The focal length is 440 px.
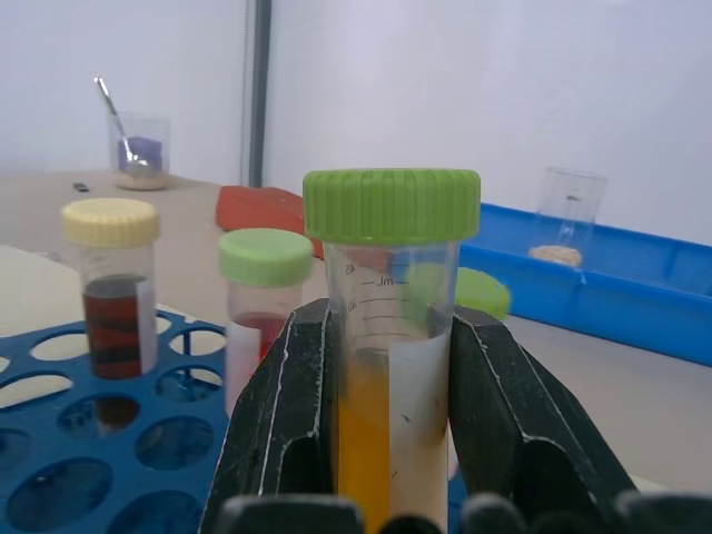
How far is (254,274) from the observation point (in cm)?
15.3

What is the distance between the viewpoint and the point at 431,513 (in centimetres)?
8.7

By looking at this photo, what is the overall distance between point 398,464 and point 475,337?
2.9 cm

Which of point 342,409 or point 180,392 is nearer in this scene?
point 342,409

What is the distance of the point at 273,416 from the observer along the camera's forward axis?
5.8 cm

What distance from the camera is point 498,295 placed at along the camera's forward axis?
0.465 feet

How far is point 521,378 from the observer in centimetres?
6.5

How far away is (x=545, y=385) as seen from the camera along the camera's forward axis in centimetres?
6.4

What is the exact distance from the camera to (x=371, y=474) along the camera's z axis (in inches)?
3.30

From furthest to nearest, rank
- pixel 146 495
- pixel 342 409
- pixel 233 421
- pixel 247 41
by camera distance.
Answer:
1. pixel 247 41
2. pixel 146 495
3. pixel 342 409
4. pixel 233 421

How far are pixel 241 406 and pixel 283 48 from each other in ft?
3.197

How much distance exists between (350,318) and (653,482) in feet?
0.773

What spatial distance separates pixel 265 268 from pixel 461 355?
0.090 m

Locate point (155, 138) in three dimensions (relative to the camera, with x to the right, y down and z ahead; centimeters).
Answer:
(-30.9, -20.1, 68.5)

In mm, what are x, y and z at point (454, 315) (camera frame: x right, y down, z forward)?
(20, 9, 86)

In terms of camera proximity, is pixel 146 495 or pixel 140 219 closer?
pixel 146 495

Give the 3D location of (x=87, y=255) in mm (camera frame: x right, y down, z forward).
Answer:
(-102, -4, 168)

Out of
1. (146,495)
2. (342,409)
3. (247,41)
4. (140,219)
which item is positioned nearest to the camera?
(342,409)

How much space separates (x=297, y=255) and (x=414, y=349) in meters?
0.087

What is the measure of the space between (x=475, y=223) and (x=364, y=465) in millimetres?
50

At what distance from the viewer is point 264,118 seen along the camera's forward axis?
3.165 feet

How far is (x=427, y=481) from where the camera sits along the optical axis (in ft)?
0.281

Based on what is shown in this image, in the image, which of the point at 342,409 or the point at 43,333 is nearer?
the point at 342,409
